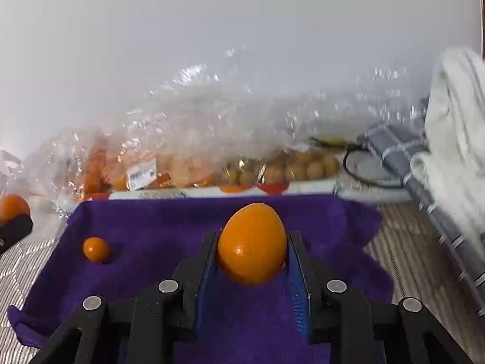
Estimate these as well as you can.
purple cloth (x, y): (173, 223)
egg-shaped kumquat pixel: (252, 243)
